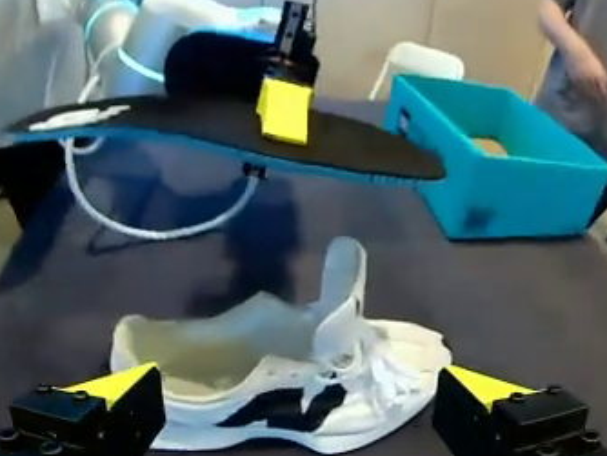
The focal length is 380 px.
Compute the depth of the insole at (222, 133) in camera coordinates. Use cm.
16.9

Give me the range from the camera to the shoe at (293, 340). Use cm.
27.9

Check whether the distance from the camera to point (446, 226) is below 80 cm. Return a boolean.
True

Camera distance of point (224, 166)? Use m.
0.655

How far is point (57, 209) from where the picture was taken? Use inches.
20.7

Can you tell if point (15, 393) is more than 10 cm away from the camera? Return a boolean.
True

